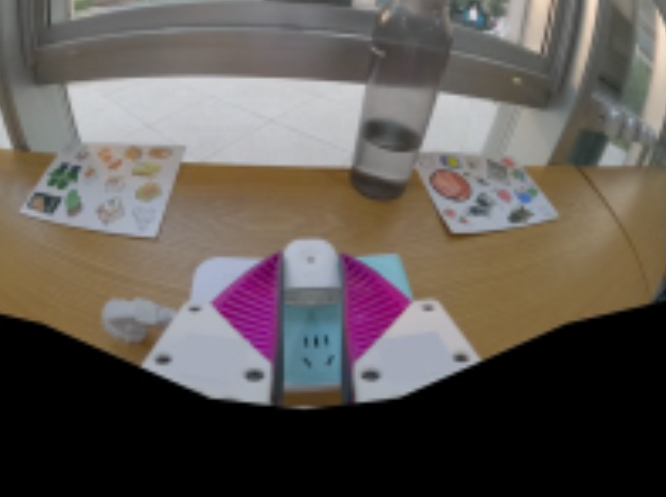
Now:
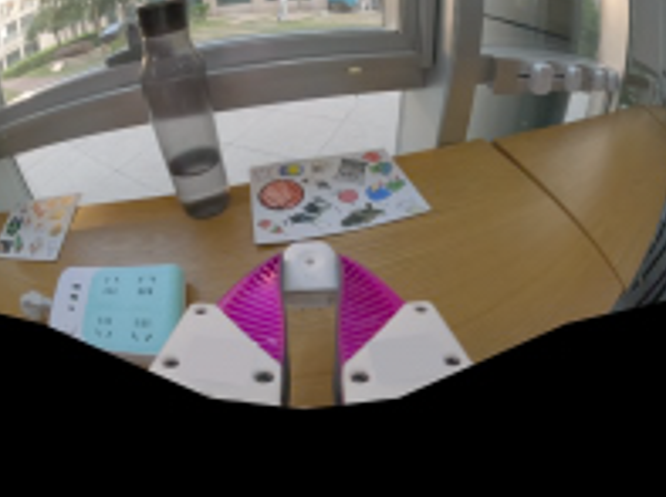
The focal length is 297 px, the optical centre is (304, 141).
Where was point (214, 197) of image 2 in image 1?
[404, 178]
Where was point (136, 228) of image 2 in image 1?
[293, 203]
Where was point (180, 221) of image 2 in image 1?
[354, 200]
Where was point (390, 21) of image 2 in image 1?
[533, 43]
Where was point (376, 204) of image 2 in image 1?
[526, 206]
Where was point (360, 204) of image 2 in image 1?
[514, 204]
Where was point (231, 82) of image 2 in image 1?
[416, 58]
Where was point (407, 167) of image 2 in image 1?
[536, 177]
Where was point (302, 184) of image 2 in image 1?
[465, 178]
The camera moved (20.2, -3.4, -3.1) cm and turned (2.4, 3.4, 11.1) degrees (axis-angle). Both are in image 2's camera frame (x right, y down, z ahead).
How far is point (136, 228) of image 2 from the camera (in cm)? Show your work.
In image 1: (293, 203)
Lens distortion: too large to triangulate
Depth by eye ≈ 32.6 cm
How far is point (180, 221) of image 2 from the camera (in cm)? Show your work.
In image 1: (354, 200)
Lens distortion: too large to triangulate
Depth by eye ≈ 34.1 cm
